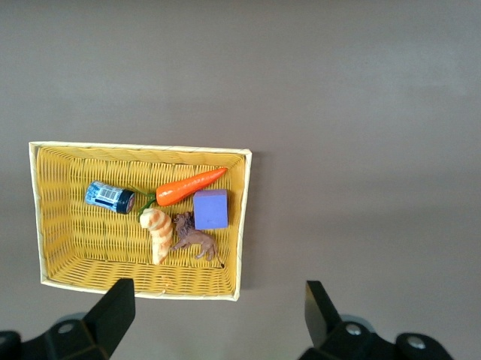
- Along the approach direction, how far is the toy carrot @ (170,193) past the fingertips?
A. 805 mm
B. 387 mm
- B. 387 mm
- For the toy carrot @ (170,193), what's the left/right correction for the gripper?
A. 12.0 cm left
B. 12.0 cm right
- A. 12.0 cm left
